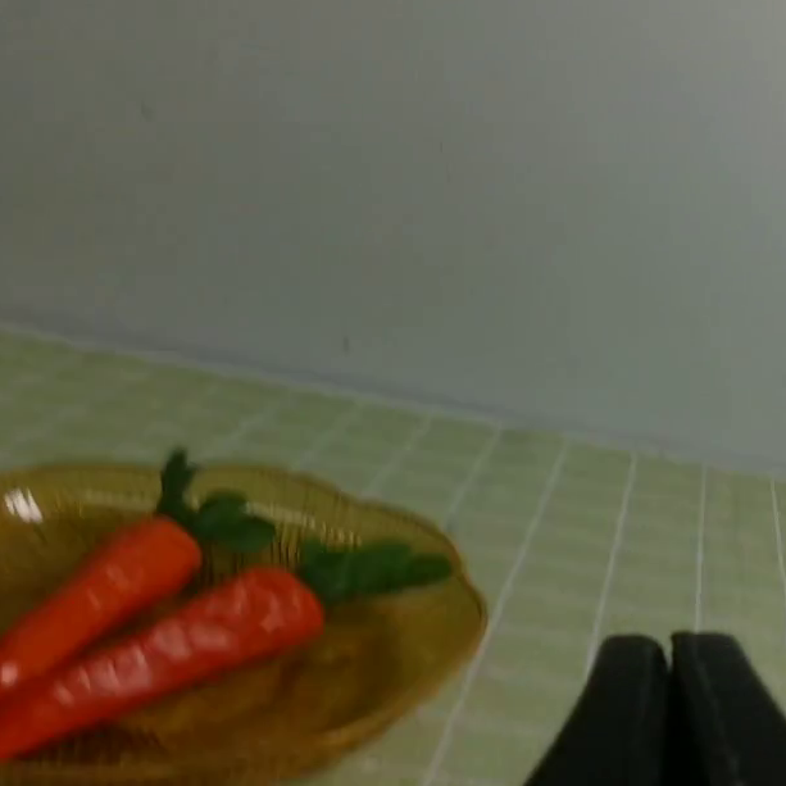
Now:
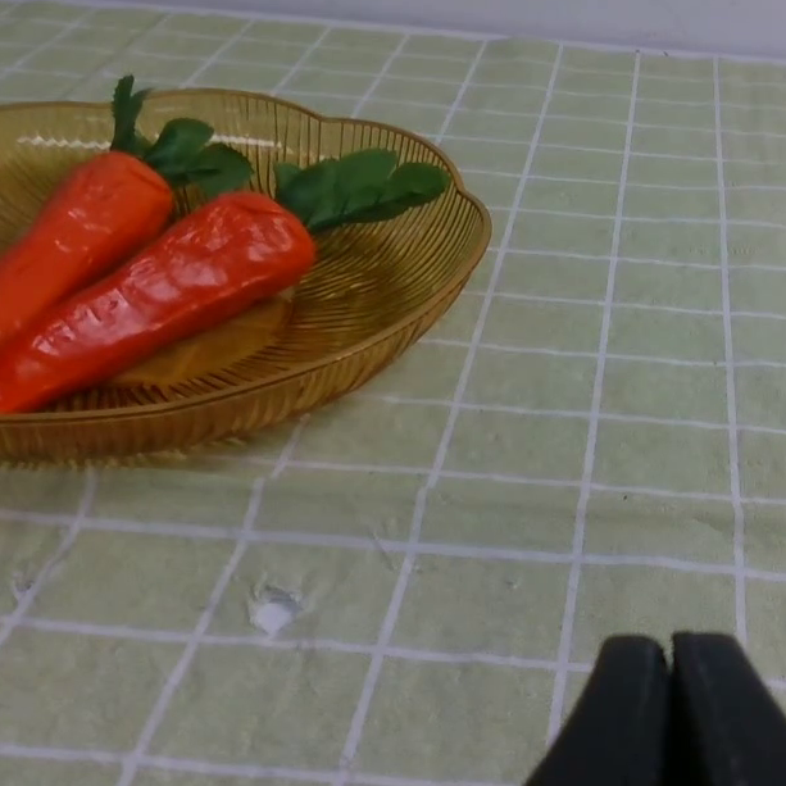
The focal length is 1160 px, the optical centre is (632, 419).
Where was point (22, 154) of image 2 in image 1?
[70, 504]
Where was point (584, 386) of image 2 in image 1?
hidden
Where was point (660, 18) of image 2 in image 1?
[657, 423]
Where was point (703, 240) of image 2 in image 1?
hidden
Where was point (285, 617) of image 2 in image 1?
out of view
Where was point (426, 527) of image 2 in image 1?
out of view
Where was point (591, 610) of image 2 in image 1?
out of view
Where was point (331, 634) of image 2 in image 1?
out of view
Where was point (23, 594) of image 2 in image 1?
out of view
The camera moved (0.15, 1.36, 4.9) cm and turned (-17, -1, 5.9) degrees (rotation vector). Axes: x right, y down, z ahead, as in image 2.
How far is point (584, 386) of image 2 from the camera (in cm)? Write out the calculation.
Match in image 1: hidden, so can't triangulate
Estimated depth ≈ 42.2 cm
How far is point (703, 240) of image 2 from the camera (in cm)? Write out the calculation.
Match in image 1: hidden, so can't triangulate
Estimated depth ≈ 52.4 cm
